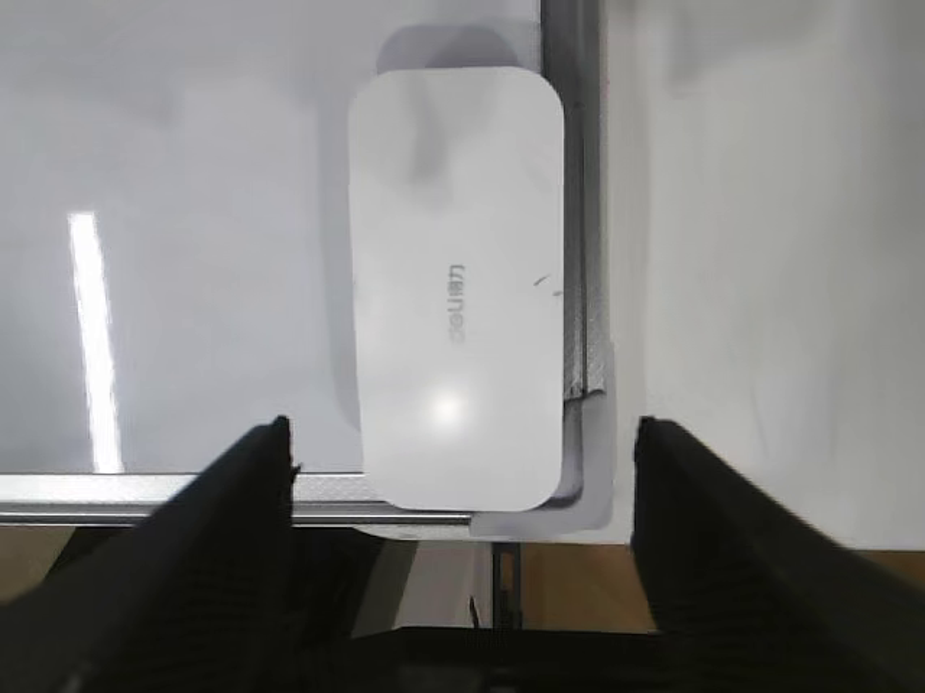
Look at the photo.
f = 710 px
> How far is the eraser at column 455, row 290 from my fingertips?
About 0.094 m
